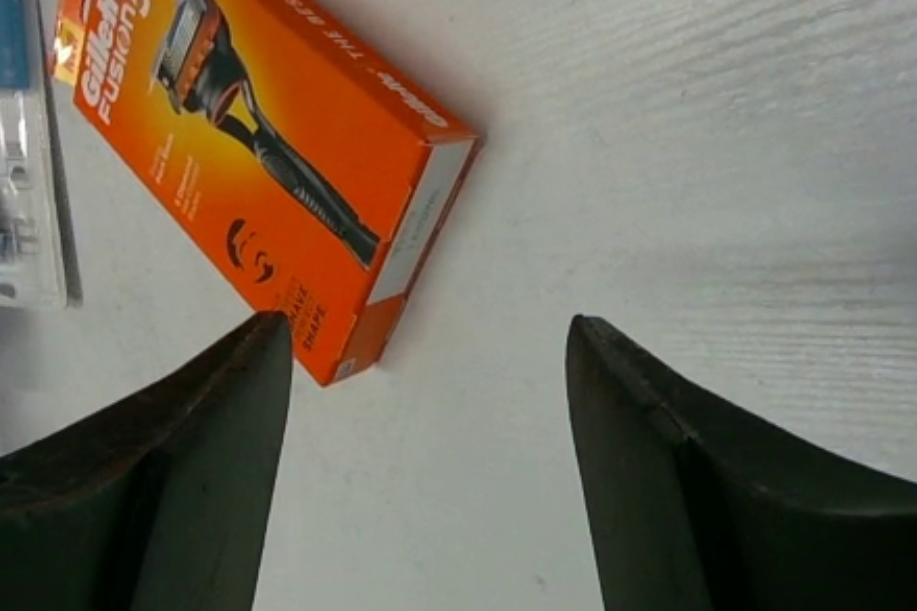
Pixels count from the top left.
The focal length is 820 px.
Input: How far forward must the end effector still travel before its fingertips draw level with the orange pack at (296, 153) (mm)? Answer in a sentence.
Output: Along where the gripper points, the separation between its tips and the orange pack at (296, 153) is 94 millimeters.
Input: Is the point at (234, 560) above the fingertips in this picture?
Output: No.
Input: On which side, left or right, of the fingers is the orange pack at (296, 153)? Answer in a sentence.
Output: In the photo, the orange pack at (296, 153) is found to the left of the gripper.
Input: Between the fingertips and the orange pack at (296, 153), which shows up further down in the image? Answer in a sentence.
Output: In the image, the fingertips appear further down.
